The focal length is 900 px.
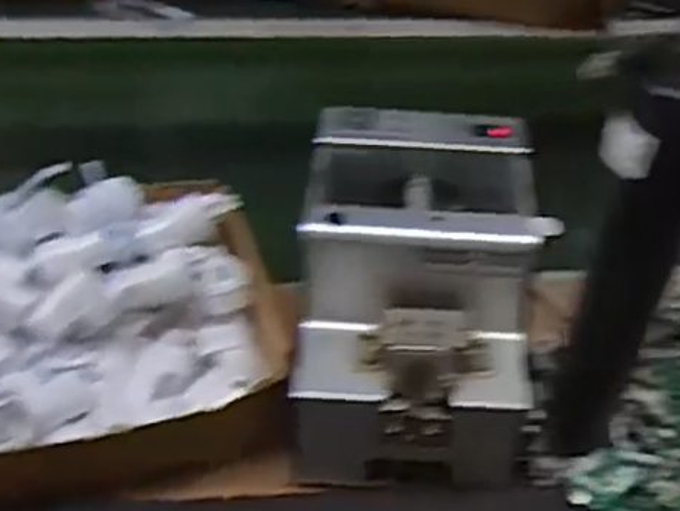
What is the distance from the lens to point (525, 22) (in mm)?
992

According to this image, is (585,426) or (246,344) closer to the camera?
(585,426)

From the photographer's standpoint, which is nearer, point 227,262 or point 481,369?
point 481,369

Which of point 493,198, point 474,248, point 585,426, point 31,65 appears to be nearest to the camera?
point 585,426

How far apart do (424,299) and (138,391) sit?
181 millimetres

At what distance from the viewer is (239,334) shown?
0.577 metres

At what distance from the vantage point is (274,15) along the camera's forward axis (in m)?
0.998

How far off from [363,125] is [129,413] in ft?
0.706

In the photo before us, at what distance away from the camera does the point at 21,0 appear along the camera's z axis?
3.475 feet

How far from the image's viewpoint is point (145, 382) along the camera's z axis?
1.825ft

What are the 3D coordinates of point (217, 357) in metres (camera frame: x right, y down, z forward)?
(-0.075, 0.064, 0.565)

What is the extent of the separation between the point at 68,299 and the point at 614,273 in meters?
0.324

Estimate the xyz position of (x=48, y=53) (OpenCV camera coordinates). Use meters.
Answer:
(-0.334, -0.233, 1.068)

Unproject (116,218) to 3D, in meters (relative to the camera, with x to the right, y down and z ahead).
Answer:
(-0.141, -0.023, 0.583)

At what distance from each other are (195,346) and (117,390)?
0.173ft

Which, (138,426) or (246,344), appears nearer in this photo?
(138,426)

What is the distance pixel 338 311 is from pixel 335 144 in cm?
9.8

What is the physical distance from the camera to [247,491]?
506 mm

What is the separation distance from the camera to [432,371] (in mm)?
467

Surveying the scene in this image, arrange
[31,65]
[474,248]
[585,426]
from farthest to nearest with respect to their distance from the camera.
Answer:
[31,65]
[474,248]
[585,426]

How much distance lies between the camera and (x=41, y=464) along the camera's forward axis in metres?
0.466

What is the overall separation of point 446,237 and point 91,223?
246 millimetres

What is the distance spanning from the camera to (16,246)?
0.573 meters
